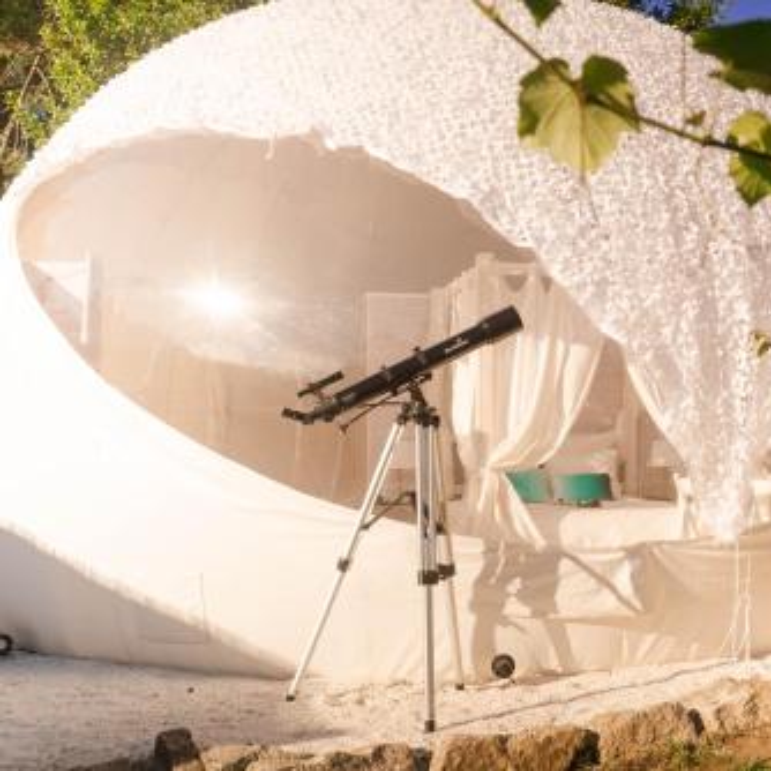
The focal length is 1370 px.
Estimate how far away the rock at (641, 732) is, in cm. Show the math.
Opposite edges: (597, 747), (696, 721)
Real size ≈ 34.6 cm
Size in the image = √((696 − 597)² + (747 − 721)²) = 102 px
Depth = focal length × real size ÷ size in the image = 1370 × 34.6 ÷ 102 = 464.7 cm
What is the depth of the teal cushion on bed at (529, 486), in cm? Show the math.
Opposite edges: (508, 480), (550, 480)
Real size ≈ 27.7 cm
Size in the image = 550 − 508 = 42 px
Depth = focal length × real size ÷ size in the image = 1370 × 27.7 ÷ 42 = 903.5 cm
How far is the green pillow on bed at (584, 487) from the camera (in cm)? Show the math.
Opposite edges: (555, 490), (612, 488)
Real size ≈ 36.7 cm
Size in the image = √((612 − 555)² + (490 − 488)²) = 57 px
Depth = focal length × real size ÷ size in the image = 1370 × 36.7 ÷ 57 = 882.1 cm
